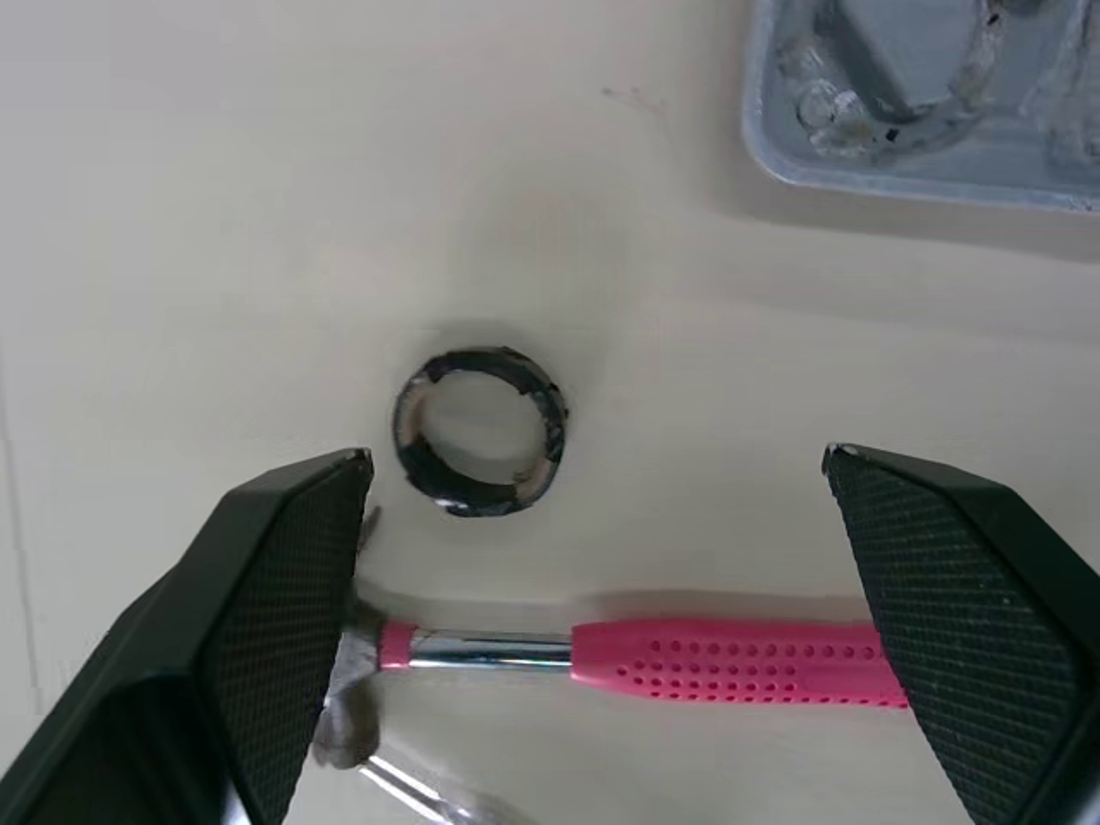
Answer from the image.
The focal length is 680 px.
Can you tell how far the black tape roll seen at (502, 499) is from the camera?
Around 182 mm.
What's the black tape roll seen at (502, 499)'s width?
Around 47 mm.
